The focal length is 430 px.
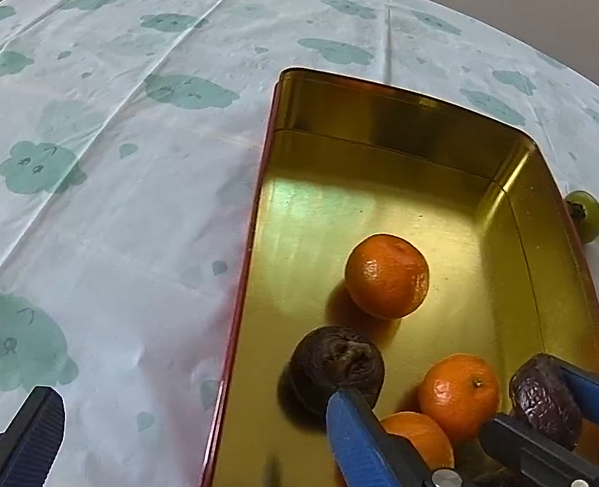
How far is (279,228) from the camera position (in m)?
0.226

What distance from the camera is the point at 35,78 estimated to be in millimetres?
279

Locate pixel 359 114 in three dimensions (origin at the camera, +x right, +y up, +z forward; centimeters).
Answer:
(4.0, 8.0, 26.0)

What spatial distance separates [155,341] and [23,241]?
0.307 feet

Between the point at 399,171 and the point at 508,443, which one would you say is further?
the point at 399,171

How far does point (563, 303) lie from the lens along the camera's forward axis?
0.207 metres

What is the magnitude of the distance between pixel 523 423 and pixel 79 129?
287 millimetres

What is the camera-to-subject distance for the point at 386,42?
0.402 meters

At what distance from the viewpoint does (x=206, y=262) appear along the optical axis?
0.674 ft

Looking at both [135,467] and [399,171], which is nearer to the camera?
[135,467]

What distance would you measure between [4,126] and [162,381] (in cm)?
21.7

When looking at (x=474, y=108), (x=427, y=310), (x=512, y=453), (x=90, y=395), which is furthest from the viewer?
(x=474, y=108)

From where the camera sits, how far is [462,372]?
16.6cm

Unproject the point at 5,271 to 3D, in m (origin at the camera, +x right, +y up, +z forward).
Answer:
(-0.145, -0.012, 0.178)

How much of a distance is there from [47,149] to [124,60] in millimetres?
117

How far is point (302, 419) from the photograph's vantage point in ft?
0.553

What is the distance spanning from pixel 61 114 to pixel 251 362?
21.4 centimetres

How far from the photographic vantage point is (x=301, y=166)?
258 millimetres

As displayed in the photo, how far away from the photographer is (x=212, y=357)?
17.7 cm

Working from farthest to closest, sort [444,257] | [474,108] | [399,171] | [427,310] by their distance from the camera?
[474,108] → [399,171] → [444,257] → [427,310]

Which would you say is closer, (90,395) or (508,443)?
(508,443)

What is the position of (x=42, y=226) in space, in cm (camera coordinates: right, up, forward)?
(-13.4, 1.1, 19.9)

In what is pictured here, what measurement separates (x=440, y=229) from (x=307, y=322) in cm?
10.8
